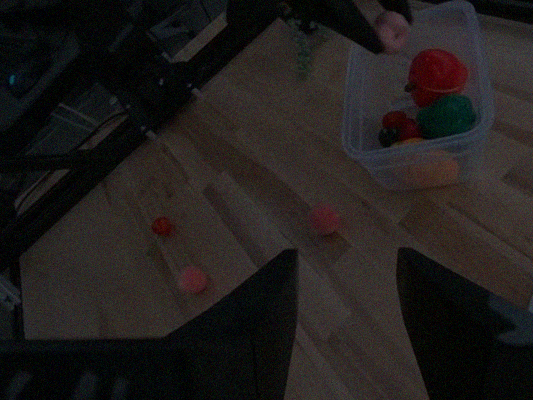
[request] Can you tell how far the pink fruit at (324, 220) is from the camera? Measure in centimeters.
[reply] ~36.3 centimetres
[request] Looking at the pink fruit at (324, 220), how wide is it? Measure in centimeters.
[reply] ~3.1 centimetres
